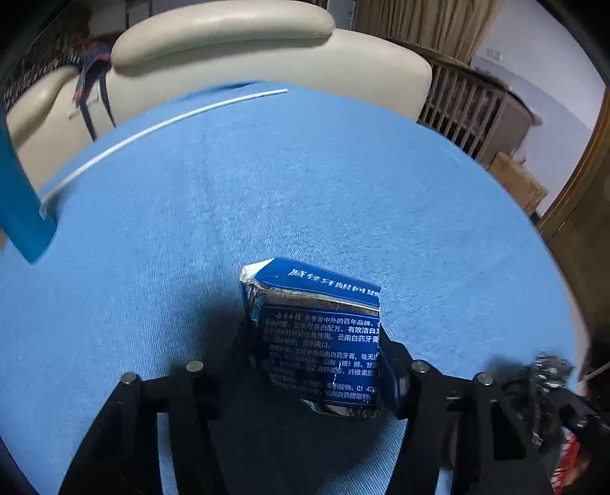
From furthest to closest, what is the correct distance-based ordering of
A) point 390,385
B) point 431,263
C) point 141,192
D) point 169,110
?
point 169,110
point 141,192
point 431,263
point 390,385

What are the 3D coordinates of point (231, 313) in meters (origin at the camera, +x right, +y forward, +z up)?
(-0.043, 0.130, -0.031)

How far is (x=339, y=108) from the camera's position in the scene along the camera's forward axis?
357mm

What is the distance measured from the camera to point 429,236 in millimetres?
183

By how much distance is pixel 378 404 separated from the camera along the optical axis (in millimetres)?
84

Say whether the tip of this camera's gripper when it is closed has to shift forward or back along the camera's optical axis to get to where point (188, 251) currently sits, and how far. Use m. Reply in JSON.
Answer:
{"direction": "forward", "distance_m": 0.022}

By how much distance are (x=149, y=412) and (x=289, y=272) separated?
0.095 meters

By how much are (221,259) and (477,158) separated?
1.857 m

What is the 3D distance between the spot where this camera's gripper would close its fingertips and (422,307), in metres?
0.081

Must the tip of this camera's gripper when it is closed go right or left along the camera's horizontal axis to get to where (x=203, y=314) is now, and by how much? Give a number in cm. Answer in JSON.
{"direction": "left", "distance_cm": 6.0}

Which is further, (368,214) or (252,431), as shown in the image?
(368,214)

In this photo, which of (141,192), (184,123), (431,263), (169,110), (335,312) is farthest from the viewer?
(169,110)

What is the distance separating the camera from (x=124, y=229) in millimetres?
159

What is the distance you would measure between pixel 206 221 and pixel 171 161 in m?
0.124

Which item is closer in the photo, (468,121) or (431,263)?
(431,263)

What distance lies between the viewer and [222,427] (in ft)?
0.301

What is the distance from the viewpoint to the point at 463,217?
207mm

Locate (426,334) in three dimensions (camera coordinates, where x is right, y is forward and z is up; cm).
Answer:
(7.8, 13.1, -4.8)

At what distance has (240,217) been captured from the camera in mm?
175

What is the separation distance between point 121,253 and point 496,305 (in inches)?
12.34

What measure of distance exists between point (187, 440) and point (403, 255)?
172mm

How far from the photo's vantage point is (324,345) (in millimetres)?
100

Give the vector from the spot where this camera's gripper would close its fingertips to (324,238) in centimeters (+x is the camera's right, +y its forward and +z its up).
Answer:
(1.4, 3.8, 5.0)

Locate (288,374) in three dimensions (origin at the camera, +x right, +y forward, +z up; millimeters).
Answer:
(-8, 100, -53)

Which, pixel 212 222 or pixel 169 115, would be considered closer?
pixel 212 222

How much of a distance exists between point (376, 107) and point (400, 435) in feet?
1.750

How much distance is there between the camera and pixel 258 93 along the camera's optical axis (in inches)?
14.62
